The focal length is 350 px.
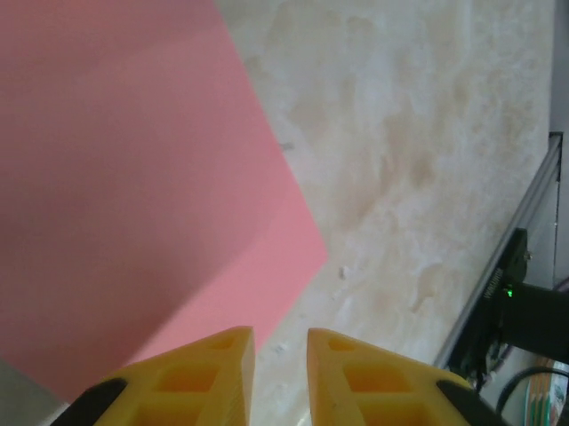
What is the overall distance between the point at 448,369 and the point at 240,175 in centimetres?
27.3

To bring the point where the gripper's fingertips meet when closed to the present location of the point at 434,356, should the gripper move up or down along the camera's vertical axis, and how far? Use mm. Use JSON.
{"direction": "down", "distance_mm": 72}

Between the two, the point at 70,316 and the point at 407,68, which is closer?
the point at 70,316

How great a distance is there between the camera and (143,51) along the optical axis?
88 millimetres

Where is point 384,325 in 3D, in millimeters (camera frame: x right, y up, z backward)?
(60, -62, -199)

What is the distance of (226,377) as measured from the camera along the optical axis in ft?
0.211

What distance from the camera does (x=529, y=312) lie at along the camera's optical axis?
0.297 meters

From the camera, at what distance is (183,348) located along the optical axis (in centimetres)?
7.7

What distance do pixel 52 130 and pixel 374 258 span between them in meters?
0.150

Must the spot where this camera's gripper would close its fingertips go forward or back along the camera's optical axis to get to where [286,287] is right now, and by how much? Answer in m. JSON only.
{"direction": "forward", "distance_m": 0.044}

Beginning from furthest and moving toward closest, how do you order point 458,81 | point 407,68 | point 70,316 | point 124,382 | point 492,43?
1. point 492,43
2. point 458,81
3. point 407,68
4. point 70,316
5. point 124,382

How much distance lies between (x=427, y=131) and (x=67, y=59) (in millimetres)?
184

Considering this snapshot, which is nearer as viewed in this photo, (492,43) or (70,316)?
(70,316)

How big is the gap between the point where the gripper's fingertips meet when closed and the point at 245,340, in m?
0.016

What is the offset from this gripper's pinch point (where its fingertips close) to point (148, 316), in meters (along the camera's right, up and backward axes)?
(-0.038, 0.006, -0.006)

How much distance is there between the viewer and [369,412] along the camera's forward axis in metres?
0.057

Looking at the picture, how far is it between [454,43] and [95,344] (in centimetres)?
24.2

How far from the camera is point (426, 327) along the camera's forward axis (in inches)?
9.57

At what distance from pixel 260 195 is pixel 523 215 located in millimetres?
395

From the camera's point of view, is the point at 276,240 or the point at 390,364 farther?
the point at 276,240

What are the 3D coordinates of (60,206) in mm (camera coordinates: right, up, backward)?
(-51, 2, -80)

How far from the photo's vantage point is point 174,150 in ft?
0.321

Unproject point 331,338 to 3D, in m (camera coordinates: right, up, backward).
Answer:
(0.012, -0.029, -0.082)

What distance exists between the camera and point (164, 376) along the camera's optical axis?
6.8cm

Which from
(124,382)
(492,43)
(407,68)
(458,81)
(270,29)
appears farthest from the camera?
(492,43)

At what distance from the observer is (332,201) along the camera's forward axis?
0.493 ft

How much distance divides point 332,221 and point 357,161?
0.030 m
